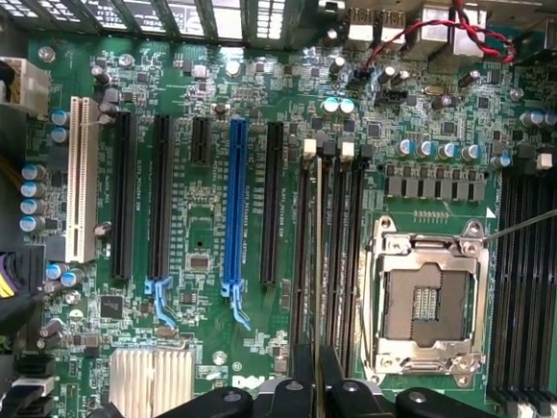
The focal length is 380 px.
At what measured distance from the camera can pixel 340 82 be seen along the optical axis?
0.221 metres

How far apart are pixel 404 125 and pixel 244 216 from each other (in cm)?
11.0

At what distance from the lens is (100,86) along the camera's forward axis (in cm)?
21.1

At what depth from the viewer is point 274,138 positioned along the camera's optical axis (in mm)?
210

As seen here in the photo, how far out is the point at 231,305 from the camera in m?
0.205

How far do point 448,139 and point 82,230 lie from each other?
0.214 m

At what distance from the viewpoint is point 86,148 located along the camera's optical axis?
0.198m

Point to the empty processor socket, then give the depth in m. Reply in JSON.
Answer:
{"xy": [423, 306], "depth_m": 0.226}

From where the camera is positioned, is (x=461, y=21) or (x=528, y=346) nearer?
(x=461, y=21)

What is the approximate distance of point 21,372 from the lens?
207 mm

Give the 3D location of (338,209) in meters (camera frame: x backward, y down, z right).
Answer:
(-0.217, 0.000, 0.035)

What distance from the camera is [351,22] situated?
0.204 meters

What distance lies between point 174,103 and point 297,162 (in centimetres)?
7.7

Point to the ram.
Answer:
(319, 267)

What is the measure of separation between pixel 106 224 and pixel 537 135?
0.860ft

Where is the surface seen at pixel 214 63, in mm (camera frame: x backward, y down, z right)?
(-216, -82, -36)

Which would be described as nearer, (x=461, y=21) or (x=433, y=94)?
(x=461, y=21)

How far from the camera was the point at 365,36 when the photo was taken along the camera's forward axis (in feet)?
0.673
